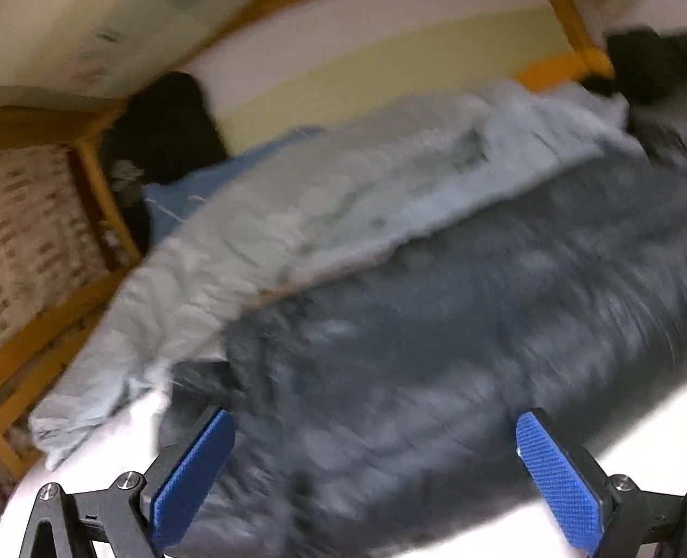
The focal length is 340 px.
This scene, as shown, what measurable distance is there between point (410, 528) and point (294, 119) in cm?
120.4

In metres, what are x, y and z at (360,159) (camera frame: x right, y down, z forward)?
(0.034, -0.270, 0.723)

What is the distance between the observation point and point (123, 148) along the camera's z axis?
3.359 feet

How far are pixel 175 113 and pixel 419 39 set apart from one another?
911mm

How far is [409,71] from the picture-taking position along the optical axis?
102.1 centimetres

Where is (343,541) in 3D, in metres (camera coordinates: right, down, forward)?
(-0.003, 0.108, 0.107)

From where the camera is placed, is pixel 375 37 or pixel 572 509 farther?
pixel 375 37

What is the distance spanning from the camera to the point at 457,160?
2.489ft

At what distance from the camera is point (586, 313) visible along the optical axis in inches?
4.41

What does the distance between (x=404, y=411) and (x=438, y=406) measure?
0.56 inches

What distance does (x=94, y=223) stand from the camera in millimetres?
1045

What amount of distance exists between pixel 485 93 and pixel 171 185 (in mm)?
1086

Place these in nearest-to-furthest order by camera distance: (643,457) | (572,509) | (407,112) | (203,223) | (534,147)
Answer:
1. (572,509)
2. (643,457)
3. (534,147)
4. (203,223)
5. (407,112)

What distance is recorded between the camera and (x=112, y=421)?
43.0cm

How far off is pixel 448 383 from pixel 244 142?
3.928 feet

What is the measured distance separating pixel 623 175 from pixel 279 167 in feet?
2.378

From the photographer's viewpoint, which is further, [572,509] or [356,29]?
[356,29]

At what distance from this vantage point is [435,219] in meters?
0.583

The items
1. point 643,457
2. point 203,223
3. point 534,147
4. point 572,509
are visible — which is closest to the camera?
point 572,509

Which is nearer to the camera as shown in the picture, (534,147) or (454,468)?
(454,468)

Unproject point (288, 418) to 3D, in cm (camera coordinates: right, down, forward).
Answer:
(-2.8, 6.8, 15.3)

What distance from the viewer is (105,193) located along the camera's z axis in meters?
1.097

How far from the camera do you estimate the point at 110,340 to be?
0.545 metres
